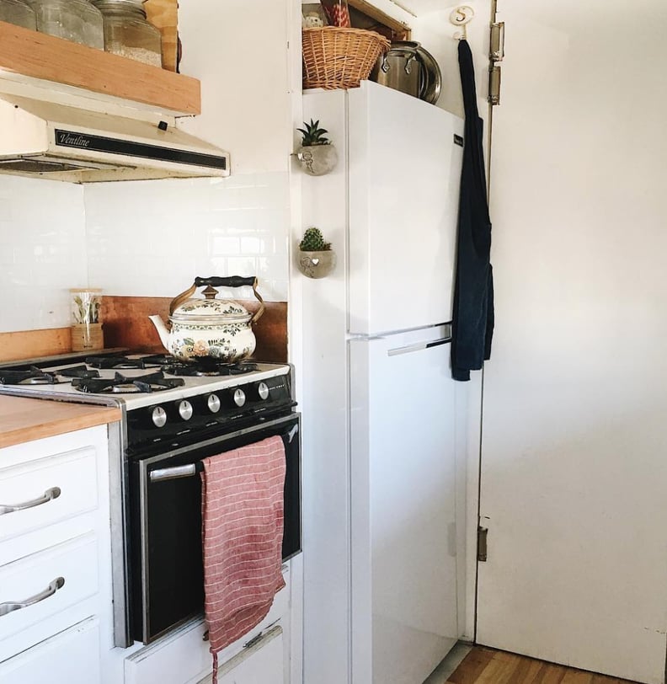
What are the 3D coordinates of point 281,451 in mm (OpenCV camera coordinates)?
(-132, 277, 1968)

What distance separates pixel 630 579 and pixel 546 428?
1.80 feet

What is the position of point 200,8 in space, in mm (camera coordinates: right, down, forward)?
(-377, -942, 2188)

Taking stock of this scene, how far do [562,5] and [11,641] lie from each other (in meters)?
2.33

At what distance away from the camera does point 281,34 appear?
6.75ft

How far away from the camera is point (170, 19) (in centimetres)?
212

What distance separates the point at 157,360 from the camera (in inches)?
86.2

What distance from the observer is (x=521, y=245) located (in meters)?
2.59

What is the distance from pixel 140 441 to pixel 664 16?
197cm

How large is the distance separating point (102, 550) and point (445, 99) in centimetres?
185

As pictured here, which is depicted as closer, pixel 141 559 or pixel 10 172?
pixel 141 559

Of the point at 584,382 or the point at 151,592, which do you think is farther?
the point at 584,382

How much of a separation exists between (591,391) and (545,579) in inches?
26.5

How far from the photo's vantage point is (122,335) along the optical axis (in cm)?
245

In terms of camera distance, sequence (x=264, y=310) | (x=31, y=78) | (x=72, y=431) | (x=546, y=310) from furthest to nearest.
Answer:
(x=546, y=310), (x=264, y=310), (x=31, y=78), (x=72, y=431)

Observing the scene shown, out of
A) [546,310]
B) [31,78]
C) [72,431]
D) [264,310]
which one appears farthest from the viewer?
[546,310]

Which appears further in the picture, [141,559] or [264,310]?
[264,310]

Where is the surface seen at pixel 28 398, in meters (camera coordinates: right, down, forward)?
(-0.70, 0.13, 1.77)

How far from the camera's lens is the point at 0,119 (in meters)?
1.76

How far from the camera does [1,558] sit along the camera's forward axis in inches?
55.2

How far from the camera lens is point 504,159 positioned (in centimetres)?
259

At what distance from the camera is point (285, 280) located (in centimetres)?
212

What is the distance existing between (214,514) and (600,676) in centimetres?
158
